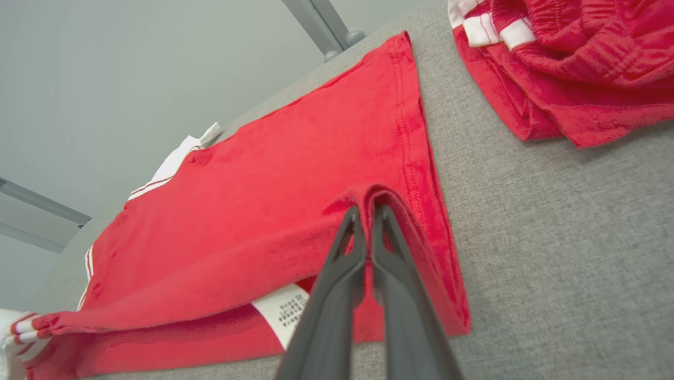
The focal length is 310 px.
Can you tell me whether pixel (42, 343) or pixel (314, 199) is closer to the camera? Tell me briefly.
Answer: That would be pixel (314, 199).
How far does the camera sit from pixel (129, 84)? In centimetres, please. No need to be exact. Tell me briefly.
Answer: The camera is 68 centimetres from pixel (129, 84).
depth of pixel (75, 145)
In centimetres, please. No need to be exact. Tell me briefly.
Answer: 80 centimetres, roughly.
Which sits in front relative to the camera, pixel (234, 98) or pixel (35, 330)? Tell me briefly.
Answer: The nearer one is pixel (35, 330).
